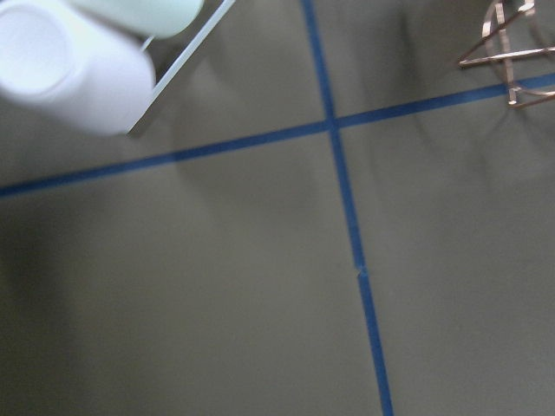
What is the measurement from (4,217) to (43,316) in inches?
4.00

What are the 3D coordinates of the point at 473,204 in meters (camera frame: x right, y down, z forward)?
(0.172, -0.006, 0.356)

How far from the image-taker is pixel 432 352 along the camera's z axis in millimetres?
369

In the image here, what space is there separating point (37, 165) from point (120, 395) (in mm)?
232

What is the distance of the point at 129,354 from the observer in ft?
1.260

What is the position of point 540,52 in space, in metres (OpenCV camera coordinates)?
(0.224, -0.135, 0.341)

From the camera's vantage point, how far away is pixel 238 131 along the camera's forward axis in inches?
14.21

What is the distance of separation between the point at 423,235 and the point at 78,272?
32.1 cm

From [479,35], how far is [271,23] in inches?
7.00

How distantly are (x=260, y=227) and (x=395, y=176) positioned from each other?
129mm

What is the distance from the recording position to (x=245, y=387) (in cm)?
38.1

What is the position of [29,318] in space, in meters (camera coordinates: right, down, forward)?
(-0.238, 0.104, 0.386)

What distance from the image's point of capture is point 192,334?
37.9 centimetres

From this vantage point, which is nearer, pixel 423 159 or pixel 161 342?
pixel 423 159

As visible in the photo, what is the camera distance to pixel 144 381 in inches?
15.18

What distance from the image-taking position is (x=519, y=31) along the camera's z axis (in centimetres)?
34.1

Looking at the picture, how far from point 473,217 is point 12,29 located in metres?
0.358

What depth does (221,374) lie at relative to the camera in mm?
381

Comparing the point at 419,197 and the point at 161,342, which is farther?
the point at 161,342

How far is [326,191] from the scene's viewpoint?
14.24 inches

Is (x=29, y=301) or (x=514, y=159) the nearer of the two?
(x=514, y=159)
